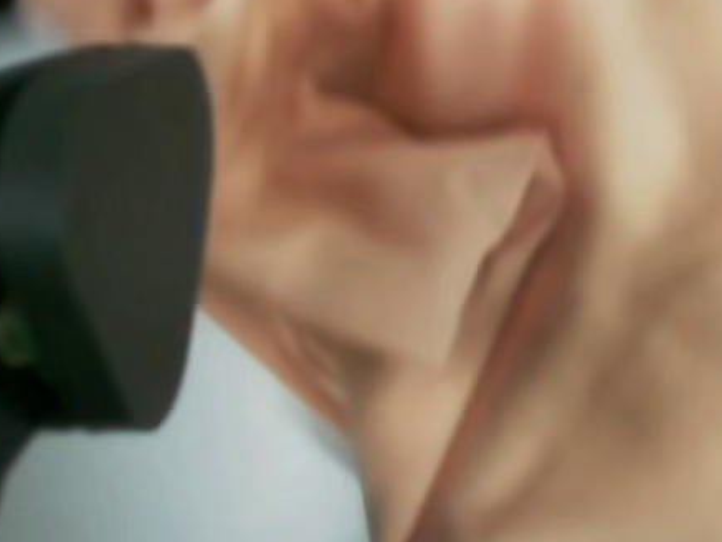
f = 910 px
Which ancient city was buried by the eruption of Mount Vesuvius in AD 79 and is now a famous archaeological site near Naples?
Pompeii was buried by that eruption.
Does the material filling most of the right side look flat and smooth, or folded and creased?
It looks folded and creased, with soft blurry ridges and shadows.
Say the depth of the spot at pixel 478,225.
21 centimeters
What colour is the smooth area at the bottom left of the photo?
Pale blue-grey
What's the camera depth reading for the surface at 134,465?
25 centimeters
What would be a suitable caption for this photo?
A blurry close-up of a dark gripper finger beside folded, tan-coloured material.
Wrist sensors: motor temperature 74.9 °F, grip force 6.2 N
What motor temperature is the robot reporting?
The motor temperature is 74.9 °F.
